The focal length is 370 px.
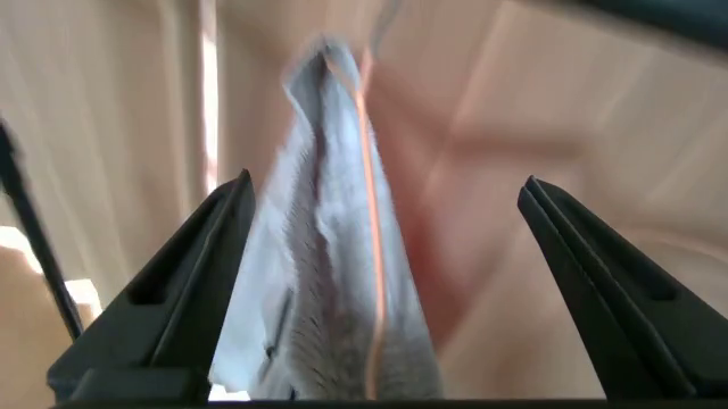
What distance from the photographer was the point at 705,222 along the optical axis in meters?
0.285

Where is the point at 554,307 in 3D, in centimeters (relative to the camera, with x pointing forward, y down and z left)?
(39.2, 10.7, -20.4)

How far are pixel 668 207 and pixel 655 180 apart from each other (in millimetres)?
27

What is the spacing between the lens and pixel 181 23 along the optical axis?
14.42 inches

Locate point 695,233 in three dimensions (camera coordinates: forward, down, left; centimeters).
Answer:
(29.2, 2.1, -26.5)

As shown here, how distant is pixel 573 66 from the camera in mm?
260

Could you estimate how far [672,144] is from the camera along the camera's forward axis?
26.7cm

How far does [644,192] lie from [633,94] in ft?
0.270

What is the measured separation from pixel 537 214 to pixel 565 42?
168mm

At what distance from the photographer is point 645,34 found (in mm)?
237

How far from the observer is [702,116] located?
252mm

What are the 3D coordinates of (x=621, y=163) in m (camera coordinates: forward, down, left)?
(0.287, -0.034, -0.203)

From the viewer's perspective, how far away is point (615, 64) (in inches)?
9.90

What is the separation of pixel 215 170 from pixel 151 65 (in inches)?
5.71

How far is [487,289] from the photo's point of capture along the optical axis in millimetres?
419

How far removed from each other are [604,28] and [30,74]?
2.084 ft

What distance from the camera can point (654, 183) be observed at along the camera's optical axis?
0.285 m

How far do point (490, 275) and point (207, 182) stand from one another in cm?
37.7
